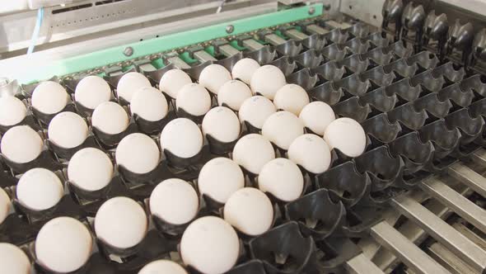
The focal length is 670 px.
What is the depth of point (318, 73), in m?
0.784
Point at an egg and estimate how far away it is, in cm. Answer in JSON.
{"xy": [121, 223], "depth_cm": 56.4}
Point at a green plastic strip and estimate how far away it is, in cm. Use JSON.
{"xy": [169, 43], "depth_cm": 85.1}
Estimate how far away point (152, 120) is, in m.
0.697
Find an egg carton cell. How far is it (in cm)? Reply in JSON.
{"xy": [316, 214], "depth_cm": 60.3}
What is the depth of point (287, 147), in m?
0.661
